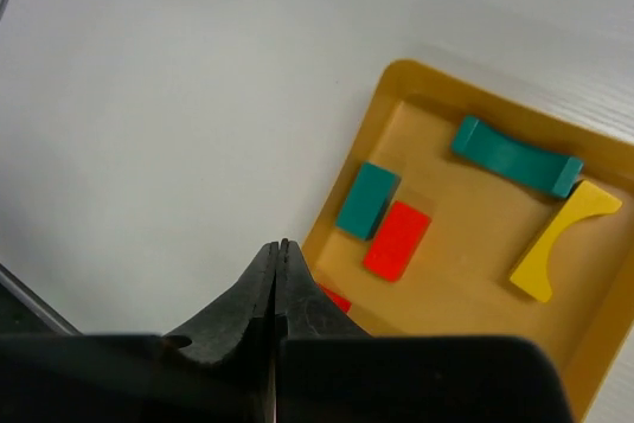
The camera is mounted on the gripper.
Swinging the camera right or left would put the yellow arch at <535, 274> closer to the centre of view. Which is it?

Right.

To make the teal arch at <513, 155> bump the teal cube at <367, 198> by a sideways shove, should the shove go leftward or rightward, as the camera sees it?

Leftward.

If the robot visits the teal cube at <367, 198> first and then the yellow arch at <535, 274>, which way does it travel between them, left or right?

Right.

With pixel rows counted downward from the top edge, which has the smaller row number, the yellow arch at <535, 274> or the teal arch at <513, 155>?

The teal arch.

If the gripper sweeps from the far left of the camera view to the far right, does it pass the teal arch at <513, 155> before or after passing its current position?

After.

